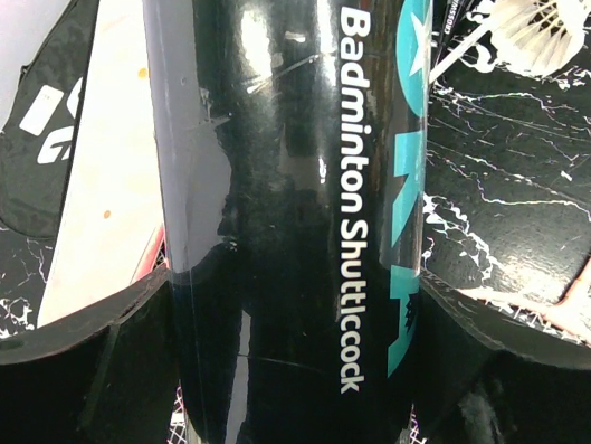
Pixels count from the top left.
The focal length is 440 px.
In this image, which is closer: the spot at <325, 275> or the spot at <468, 276>?

The nearer one is the spot at <325, 275>.

In this image, which is closer: the spot at <588, 301> or the spot at <365, 75>?

The nearer one is the spot at <365, 75>.

Could you estimate how far the spot at <333, 72> is from the camera?

Depth: 79mm.

What's the straight distance from the spot at <325, 275> over to the spot at <248, 63>?

43mm

How far is it from the spot at <333, 72> over to the spot at <468, 276>?

My estimate is 264mm.

